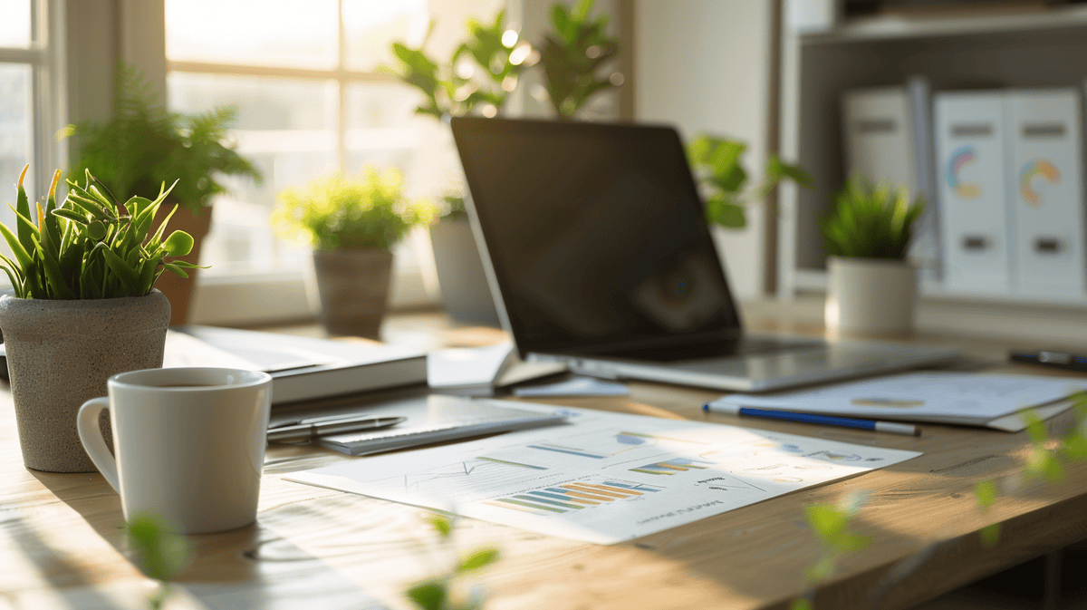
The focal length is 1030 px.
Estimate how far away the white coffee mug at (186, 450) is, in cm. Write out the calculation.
Edge pixels: (77, 425), (267, 425)
Real size ≈ 9.5 cm
Size in pixels = 267 − 77 = 190 px
Distance = focal length × real size ÷ size in pixels = 1030 × 9.5 ÷ 190 = 51.5 cm
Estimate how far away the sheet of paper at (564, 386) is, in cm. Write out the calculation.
Edge pixels: (513, 389), (628, 387)
Real size ≈ 11.0 cm
Size in pixels = √((628 − 513)² + (389 − 387)²) = 115 px
Distance = focal length × real size ÷ size in pixels = 1030 × 11.0 ÷ 115 = 98.5 cm
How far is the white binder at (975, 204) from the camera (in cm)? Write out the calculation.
Edge pixels: (969, 92), (977, 293)
Real size ≈ 35.4 cm
Size in pixels = √((977 − 969)² + (293 − 92)²) = 201 px
Distance = focal length × real size ÷ size in pixels = 1030 × 35.4 ÷ 201 = 181.4 cm
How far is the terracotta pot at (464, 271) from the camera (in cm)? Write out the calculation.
Edge pixels: (443, 219), (475, 322)
Real size ≈ 16.0 cm
Size in pixels = √((475 − 443)² + (322 − 219)²) = 108 px
Distance = focal length × real size ÷ size in pixels = 1030 × 16.0 ÷ 108 = 152.6 cm
